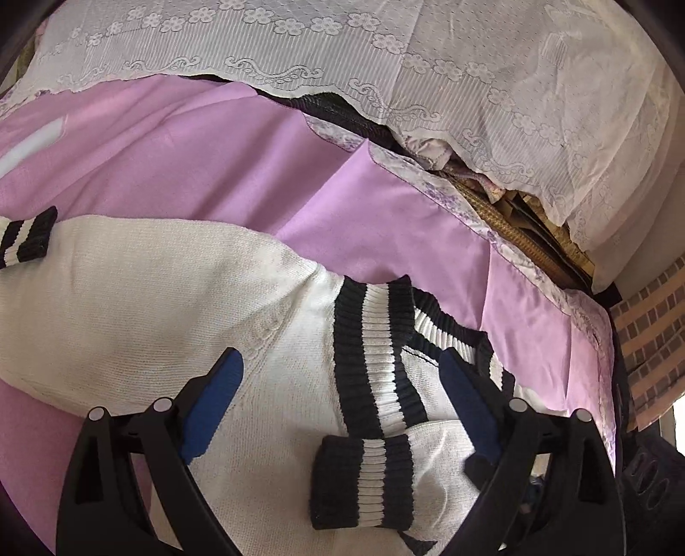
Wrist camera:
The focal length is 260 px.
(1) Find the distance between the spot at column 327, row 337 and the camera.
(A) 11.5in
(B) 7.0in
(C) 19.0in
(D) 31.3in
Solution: B
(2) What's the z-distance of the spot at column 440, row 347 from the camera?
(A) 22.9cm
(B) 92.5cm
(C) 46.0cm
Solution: A
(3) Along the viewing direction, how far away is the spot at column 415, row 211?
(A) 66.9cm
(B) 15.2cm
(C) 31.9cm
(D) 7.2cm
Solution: C
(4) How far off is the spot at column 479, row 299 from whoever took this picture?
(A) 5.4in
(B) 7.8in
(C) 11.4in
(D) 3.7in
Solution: C
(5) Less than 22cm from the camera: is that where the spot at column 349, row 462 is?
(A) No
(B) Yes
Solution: B
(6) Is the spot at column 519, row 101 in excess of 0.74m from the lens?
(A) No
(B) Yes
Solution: A
